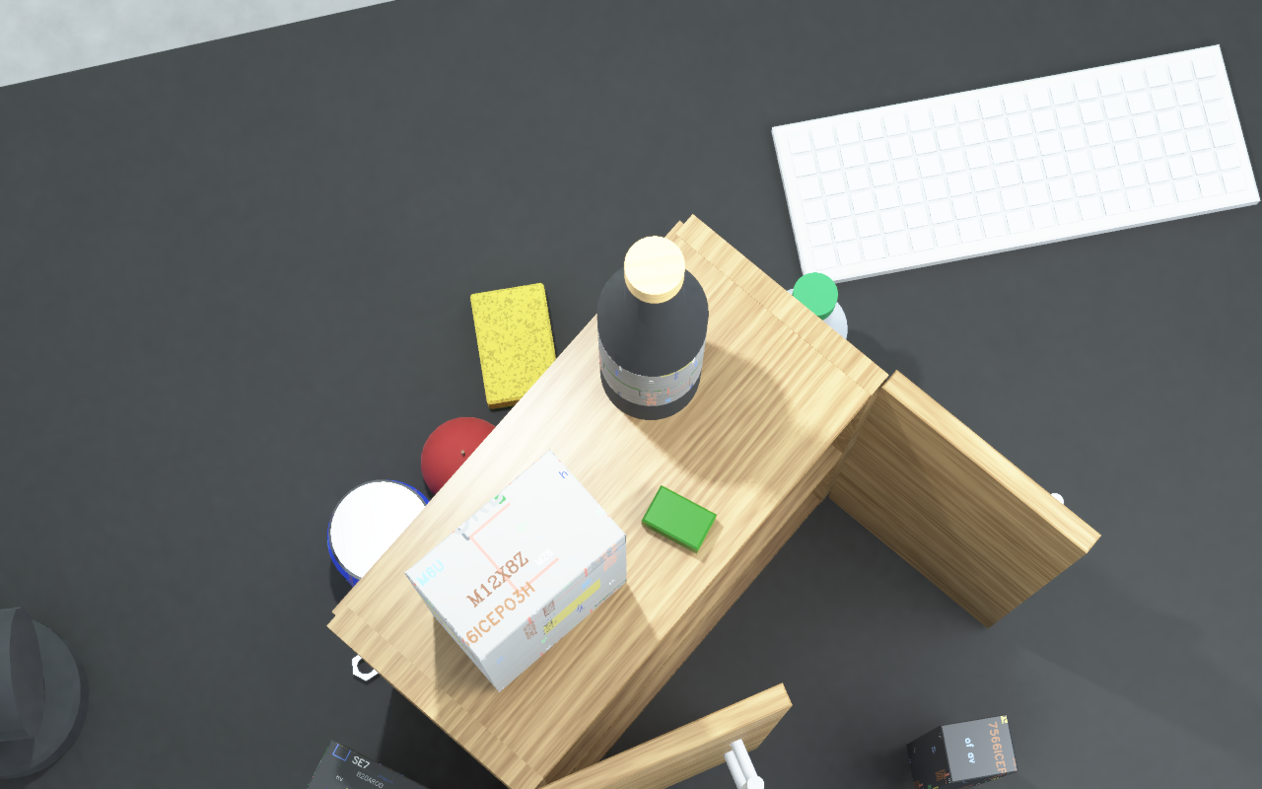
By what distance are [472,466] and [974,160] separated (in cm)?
59.8

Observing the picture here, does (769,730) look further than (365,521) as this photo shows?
No

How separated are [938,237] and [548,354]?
1.026ft

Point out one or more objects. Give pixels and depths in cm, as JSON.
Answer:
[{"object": "bottle", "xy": [652, 331], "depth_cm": 119.2}, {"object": "box", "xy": [523, 570], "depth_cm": 115.9}]

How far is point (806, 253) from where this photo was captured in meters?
1.759

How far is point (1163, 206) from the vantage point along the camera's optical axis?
1768 millimetres

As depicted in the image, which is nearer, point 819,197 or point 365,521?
point 365,521

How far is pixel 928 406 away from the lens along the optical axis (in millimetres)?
1357

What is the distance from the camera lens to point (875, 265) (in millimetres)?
1757

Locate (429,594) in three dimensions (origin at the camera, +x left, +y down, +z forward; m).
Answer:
(0.102, 0.101, 1.156)

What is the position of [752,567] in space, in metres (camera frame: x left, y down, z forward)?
(-0.091, 0.129, 1.705)

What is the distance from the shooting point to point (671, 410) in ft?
4.403

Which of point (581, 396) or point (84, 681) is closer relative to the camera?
point (581, 396)

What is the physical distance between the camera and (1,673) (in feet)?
4.981

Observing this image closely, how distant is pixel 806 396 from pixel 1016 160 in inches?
19.50

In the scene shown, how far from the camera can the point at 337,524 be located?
1.620 metres

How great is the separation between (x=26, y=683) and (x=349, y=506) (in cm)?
25.1

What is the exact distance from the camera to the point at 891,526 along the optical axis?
1654mm
